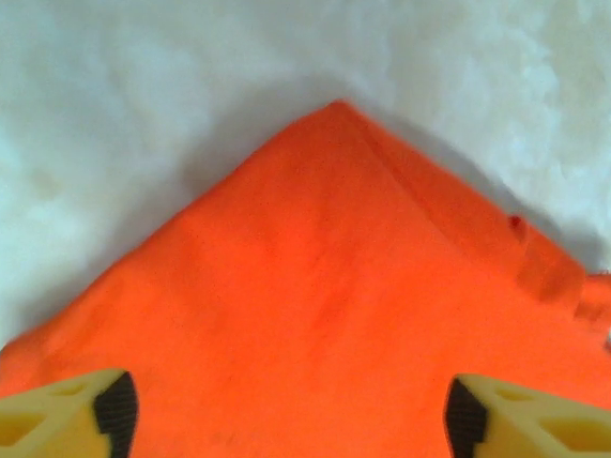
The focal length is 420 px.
The vector from the orange cloth at [305, 332] to pixel [492, 413] has a length of 3.8 inches.
Between pixel [333, 453] and pixel [161, 380], the one more in the foreground is pixel [161, 380].
In terms of distance to the camera, between pixel [441, 18] and pixel [492, 413] the larger belongs to pixel [441, 18].
Of pixel [181, 164] and pixel [495, 383], the one sitting further away is pixel [181, 164].
